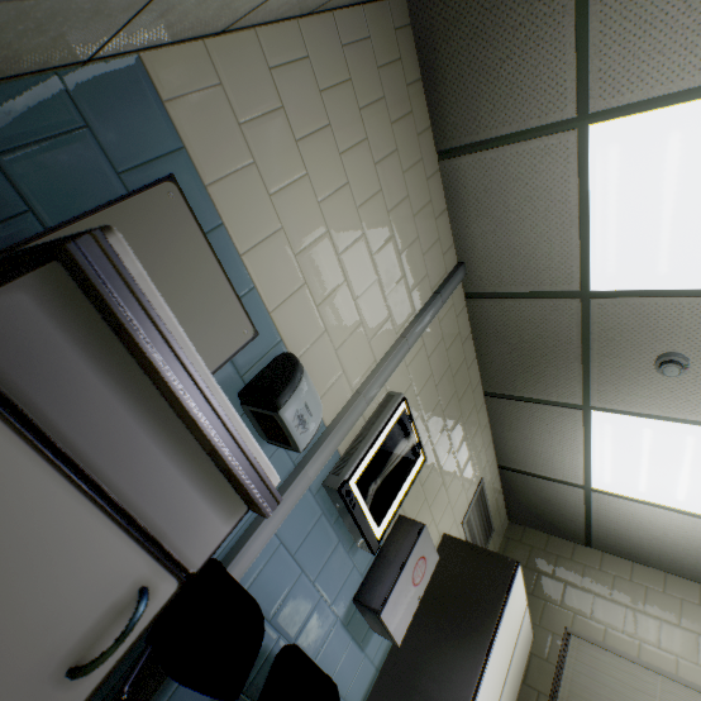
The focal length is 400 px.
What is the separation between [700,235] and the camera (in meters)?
2.14

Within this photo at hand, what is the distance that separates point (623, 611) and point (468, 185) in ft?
13.0

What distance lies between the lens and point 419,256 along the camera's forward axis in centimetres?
254

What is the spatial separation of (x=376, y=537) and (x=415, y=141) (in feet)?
7.37

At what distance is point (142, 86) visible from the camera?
46.8 inches

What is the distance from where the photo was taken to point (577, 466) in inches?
140

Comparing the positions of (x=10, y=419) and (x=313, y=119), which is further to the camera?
(x=313, y=119)

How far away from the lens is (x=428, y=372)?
2.76 metres

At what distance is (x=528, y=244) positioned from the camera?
2632 mm

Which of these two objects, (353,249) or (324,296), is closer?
(324,296)

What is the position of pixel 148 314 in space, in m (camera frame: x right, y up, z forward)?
(-0.30, 0.05, 0.60)

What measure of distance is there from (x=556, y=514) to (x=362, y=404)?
318cm

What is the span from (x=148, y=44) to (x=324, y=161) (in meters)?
0.79

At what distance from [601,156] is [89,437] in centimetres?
256

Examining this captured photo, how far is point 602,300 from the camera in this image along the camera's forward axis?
2591 mm

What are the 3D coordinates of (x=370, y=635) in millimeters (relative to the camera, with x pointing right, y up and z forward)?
(118, -1757, 2424)

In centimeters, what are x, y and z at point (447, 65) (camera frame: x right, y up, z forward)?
(52, 155, 228)

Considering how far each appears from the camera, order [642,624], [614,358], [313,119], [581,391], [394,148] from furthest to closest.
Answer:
1. [642,624]
2. [581,391]
3. [614,358]
4. [394,148]
5. [313,119]

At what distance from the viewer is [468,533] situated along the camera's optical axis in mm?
3606

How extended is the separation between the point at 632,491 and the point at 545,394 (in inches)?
45.5

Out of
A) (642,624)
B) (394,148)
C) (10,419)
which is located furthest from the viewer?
(642,624)

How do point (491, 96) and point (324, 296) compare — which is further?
point (491, 96)

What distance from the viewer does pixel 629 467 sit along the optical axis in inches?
128
